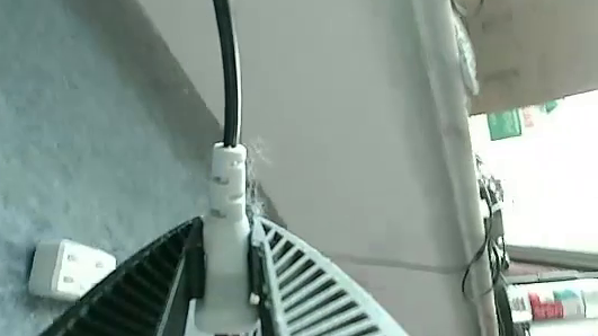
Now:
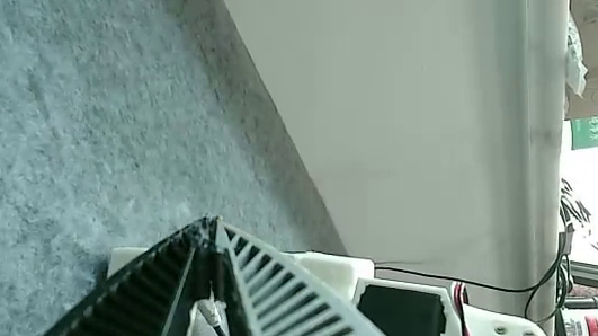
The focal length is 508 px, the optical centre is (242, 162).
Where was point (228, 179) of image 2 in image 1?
[162, 184]
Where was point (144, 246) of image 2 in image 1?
[73, 238]
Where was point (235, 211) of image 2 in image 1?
[171, 212]
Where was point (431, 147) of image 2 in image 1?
[360, 146]
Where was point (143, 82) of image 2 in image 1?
[70, 102]
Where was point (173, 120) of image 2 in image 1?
[103, 133]
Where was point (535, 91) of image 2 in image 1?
[440, 91]
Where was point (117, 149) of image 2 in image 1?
[46, 161]
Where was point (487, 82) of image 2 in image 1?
[398, 85]
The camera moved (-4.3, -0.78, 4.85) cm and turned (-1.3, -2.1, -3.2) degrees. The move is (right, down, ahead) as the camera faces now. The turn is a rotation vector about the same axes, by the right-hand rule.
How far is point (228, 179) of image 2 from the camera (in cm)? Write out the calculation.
Match in image 1: (162, 184)
Lens distortion: small
With the camera's turn undone = (162, 184) rotated by (1.3, 2.1, 3.2) degrees = (180, 168)
Parallax in x = 180 − 228 = -48 px
Pixels from centre = 180 − 242 = -62 px
Depth = (focal length × move right − pixels from centre × move ahead) / parallax = (508 × (-4.3) − (-62) × 4.85) / (-48) = (-2184.4 − (-300.7)) / (-48) = -1883.7 / (-48) = 39.2 cm
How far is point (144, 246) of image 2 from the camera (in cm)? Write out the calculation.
Match in image 1: (73, 238)
Lens distortion: small
With the camera's turn undone = (73, 238) rotated by (1.3, 2.1, 3.2) degrees = (90, 217)
Parallax in x = 90 − 144 = -54 px
Pixels from centre = 90 − 242 = -152 px
Depth = (focal length × move right − pixels from centre × move ahead) / parallax = (508 × (-4.3) − (-152) × 4.85) / (-54) = (-2184.4 − (-737.2)) / (-54) = -1447.2 / (-54) = 26.8 cm
